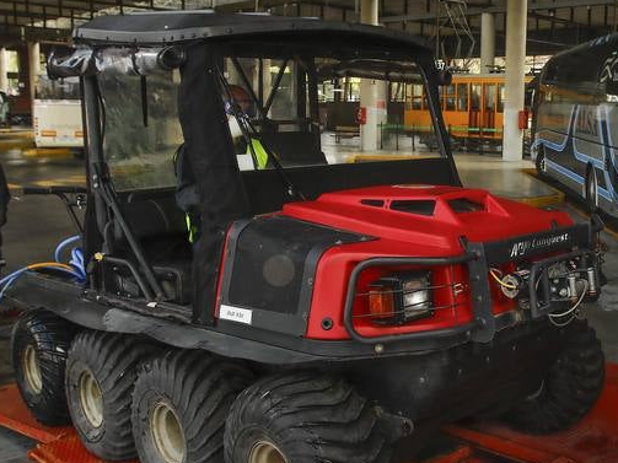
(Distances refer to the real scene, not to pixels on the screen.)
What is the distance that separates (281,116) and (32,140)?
34.6m

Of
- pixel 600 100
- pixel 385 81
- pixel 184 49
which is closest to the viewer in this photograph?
pixel 184 49

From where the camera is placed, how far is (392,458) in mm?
2975

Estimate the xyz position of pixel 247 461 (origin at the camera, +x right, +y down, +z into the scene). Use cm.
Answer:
(-21, 88, 312)

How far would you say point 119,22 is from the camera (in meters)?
3.92

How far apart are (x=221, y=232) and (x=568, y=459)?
1.90m

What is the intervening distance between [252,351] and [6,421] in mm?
2891

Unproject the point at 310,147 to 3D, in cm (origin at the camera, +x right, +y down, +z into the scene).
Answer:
(3, -41, 394)

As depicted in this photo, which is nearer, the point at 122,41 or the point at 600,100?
the point at 122,41

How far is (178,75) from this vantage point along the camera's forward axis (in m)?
3.85

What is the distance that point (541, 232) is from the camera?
3204 mm

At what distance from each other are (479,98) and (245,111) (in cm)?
2722

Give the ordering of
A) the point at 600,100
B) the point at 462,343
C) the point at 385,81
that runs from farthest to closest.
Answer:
1. the point at 600,100
2. the point at 385,81
3. the point at 462,343

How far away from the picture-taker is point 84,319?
166 inches

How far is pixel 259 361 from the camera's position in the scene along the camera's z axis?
3054 mm

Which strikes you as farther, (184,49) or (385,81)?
(385,81)

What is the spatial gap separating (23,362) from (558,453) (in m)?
3.32

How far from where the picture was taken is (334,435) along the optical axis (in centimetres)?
279

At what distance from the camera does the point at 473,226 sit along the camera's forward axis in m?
3.07

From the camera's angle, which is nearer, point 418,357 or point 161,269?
point 418,357

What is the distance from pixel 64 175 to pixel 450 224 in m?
21.3

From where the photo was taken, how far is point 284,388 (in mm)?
2957

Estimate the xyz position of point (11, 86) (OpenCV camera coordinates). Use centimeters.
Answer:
(-1874, -952, 5721)
